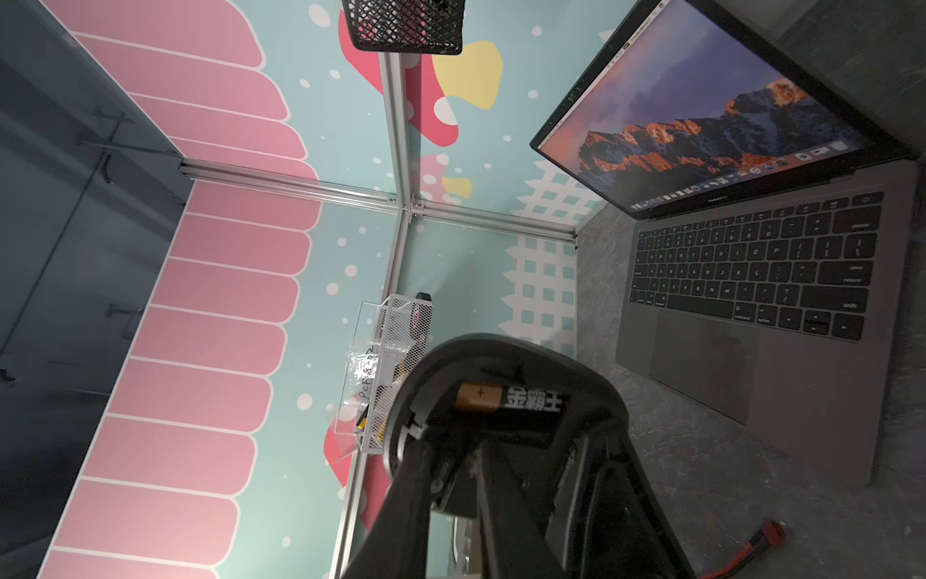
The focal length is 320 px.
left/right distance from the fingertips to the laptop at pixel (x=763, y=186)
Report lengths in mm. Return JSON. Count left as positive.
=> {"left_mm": -299}
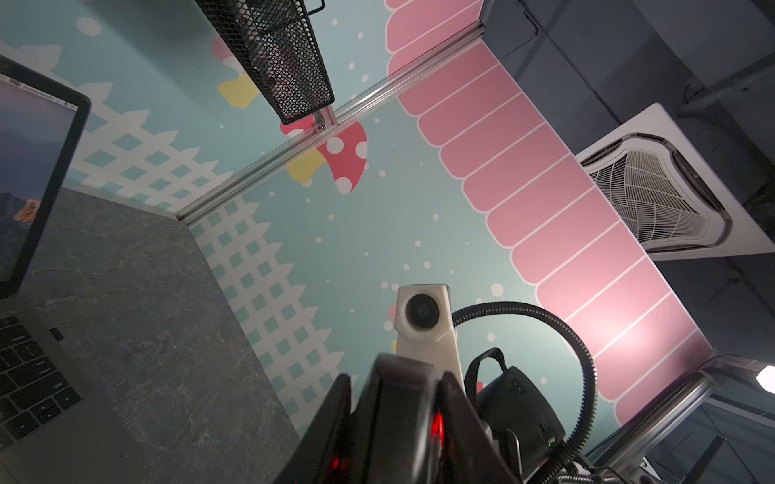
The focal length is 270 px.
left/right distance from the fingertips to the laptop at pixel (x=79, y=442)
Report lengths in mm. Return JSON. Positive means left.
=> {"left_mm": 304}
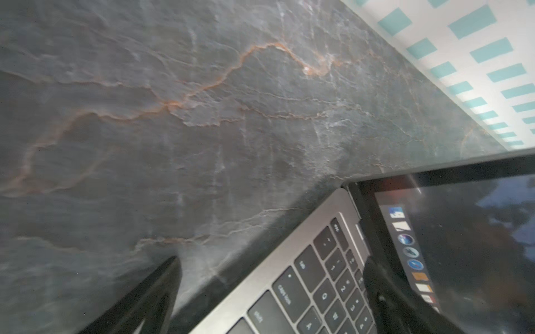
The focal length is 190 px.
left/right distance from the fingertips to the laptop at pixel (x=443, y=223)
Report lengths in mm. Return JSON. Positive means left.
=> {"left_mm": -109}
